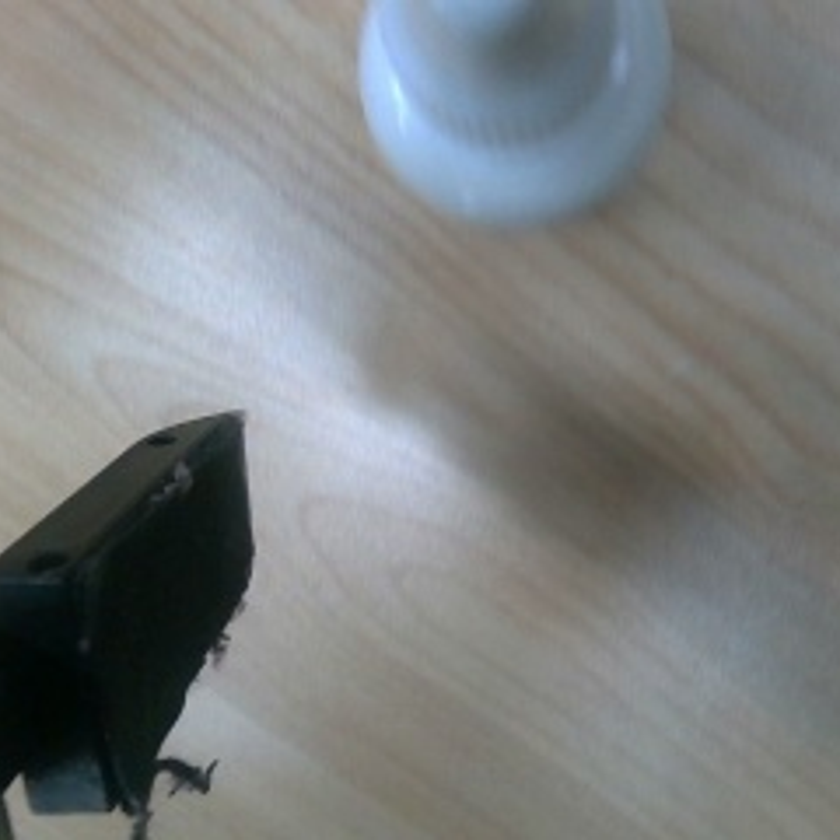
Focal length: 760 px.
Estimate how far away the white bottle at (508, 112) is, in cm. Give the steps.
Real span ≈ 4.7 cm
Edges: (365, 112), (659, 112)
Span in pixels = 659 - 365 = 294 px
Depth = focal length * real span / span in pixels = 760 * 4.7 / 294 = 12.1 cm
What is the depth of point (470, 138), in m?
0.122
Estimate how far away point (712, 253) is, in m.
0.124
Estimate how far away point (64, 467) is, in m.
0.145
